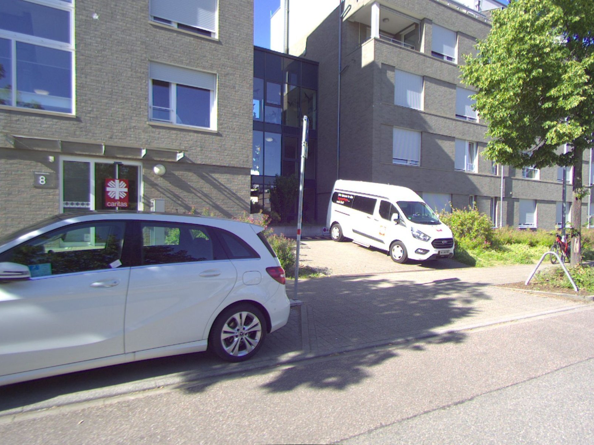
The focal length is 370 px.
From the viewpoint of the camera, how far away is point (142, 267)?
11.4 feet

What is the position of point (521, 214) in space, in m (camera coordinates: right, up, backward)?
(15.12, 0.50, -24.28)

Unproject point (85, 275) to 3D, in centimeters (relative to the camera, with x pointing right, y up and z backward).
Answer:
(-184, -45, -323)

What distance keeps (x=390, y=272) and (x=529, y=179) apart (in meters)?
19.9

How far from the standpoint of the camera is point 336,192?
47.1 feet

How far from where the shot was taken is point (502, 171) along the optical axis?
74.9 ft

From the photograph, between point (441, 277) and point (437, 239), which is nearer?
point (441, 277)

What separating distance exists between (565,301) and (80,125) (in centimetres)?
1237

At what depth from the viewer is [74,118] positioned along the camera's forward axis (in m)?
10.1

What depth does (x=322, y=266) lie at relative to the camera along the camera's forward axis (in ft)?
32.9

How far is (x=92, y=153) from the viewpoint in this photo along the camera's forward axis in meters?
10.3

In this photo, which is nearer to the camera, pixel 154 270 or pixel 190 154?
pixel 154 270

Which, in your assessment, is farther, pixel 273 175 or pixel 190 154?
pixel 273 175

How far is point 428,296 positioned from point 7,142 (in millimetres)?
10675

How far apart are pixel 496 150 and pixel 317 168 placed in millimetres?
13572

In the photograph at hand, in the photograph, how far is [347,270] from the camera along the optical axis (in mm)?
9915

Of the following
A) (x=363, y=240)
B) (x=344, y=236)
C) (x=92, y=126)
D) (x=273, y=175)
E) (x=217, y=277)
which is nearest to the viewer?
(x=217, y=277)

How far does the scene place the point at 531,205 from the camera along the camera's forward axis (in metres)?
24.8

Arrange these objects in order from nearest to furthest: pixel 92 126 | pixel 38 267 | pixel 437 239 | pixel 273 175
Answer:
pixel 38 267 < pixel 92 126 < pixel 437 239 < pixel 273 175

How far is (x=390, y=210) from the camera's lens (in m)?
11.7

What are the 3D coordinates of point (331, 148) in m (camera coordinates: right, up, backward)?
(1.97, 3.96, -20.43)

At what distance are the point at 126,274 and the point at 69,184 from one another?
849cm

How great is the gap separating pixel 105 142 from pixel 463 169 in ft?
60.3
